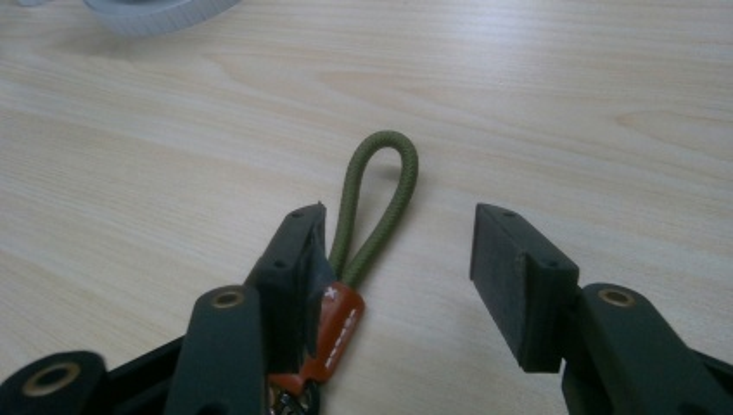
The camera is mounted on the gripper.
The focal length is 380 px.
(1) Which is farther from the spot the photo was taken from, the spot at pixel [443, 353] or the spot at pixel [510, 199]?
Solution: spot at pixel [510, 199]
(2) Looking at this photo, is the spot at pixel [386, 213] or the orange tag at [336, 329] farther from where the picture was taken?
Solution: spot at pixel [386, 213]
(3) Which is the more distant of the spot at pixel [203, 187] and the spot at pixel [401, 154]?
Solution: spot at pixel [203, 187]
